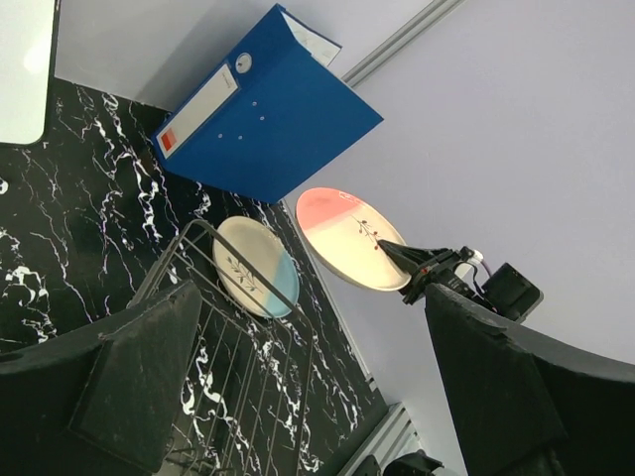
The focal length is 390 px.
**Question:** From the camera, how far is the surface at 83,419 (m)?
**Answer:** That's 0.07 metres.

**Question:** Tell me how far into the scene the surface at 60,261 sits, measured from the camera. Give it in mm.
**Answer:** About 451 millimetres.

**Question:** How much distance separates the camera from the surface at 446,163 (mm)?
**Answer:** Estimated at 835 millimetres.

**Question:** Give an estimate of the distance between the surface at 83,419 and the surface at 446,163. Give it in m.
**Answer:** Roughly 0.85 metres in a straight line.

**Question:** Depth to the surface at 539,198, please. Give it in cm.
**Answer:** Close to 75 centimetres.

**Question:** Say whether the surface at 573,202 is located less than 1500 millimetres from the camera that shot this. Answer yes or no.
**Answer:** yes

